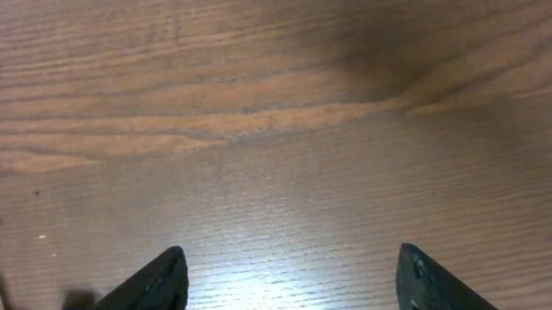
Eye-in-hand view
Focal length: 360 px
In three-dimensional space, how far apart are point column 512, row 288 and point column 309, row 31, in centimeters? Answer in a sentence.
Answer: I'd say 24.0cm.
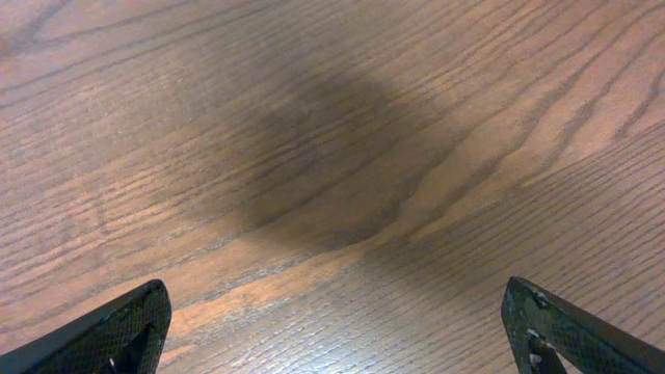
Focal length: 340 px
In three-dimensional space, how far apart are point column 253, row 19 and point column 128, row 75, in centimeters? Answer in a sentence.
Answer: I'd say 9.7cm.
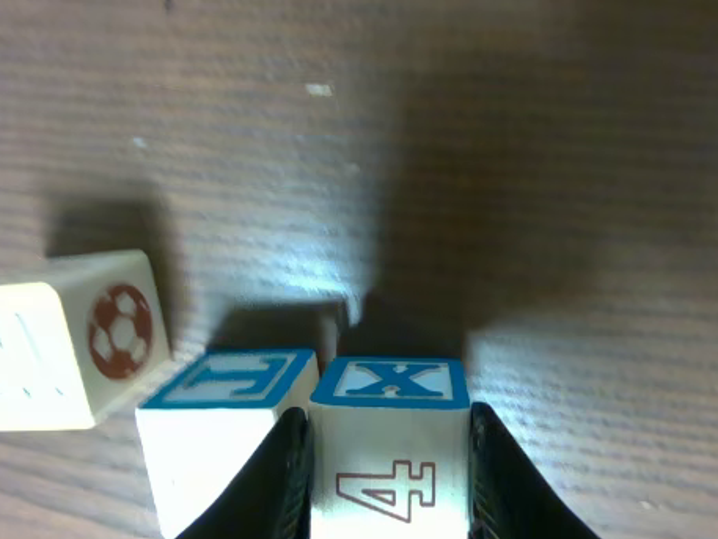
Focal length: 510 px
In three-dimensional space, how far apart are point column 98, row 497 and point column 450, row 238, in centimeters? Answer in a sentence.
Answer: I'd say 12.3cm.
